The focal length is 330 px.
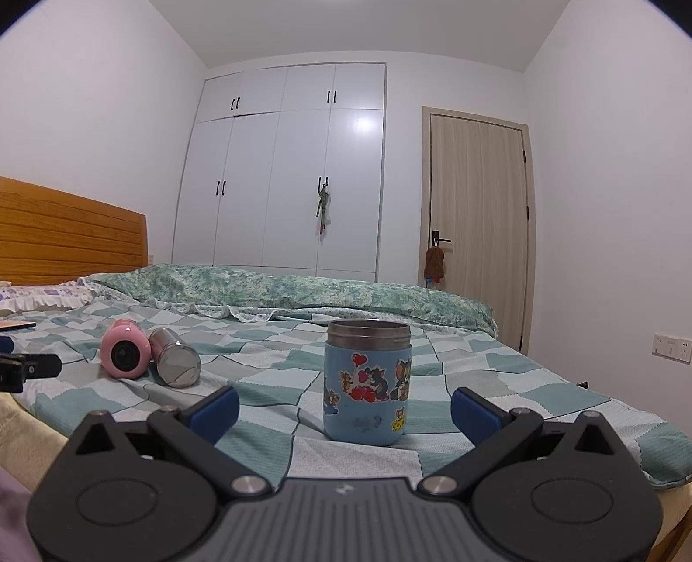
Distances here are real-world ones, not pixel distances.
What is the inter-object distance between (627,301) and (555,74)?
67.92 inches

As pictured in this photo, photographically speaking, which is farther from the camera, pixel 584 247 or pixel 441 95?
pixel 441 95

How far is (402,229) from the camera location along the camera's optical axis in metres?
2.327

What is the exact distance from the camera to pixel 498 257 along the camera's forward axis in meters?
2.248

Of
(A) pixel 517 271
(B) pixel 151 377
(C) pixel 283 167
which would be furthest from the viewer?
(C) pixel 283 167

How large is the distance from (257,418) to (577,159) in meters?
2.257

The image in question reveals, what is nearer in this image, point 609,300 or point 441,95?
point 609,300

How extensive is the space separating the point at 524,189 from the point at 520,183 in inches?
2.26

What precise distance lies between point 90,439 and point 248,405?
0.292 m

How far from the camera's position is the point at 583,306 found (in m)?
1.563

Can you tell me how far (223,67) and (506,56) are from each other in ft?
8.566

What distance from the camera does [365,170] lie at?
2.365 metres

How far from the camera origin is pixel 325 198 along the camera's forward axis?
7.752ft

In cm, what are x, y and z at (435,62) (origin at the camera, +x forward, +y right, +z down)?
(233.8, 77.9, -197.1)

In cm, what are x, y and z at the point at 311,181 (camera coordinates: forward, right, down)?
(240.3, -26.0, -76.8)

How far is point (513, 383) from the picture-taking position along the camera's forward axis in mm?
440

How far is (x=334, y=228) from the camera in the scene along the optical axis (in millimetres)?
2375

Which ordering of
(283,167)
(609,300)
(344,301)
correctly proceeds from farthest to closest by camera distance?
(283,167) → (609,300) → (344,301)

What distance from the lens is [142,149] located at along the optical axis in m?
1.950

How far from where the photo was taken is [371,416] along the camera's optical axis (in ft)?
0.856

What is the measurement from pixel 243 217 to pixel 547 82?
2.664 meters

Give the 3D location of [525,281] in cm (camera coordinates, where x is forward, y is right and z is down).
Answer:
(221.9, 137.0, -2.3)
